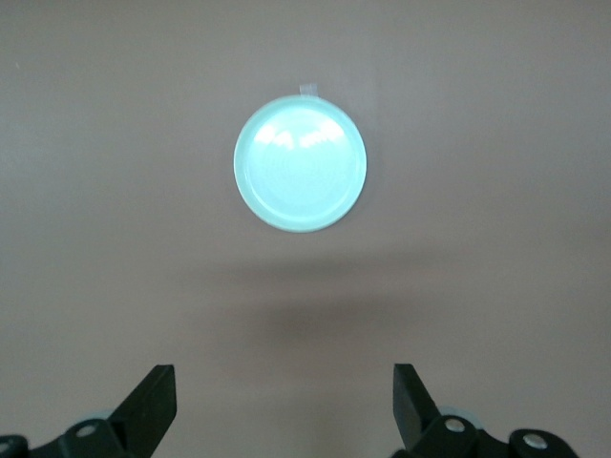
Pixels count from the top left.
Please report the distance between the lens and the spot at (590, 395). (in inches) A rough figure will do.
22 inches
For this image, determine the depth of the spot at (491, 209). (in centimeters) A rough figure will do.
52 centimeters
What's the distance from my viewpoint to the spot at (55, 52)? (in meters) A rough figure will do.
0.51 meters
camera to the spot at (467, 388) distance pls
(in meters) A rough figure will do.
0.57 meters
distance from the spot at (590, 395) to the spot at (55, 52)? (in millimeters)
933 millimeters
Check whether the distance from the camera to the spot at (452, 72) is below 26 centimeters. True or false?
false
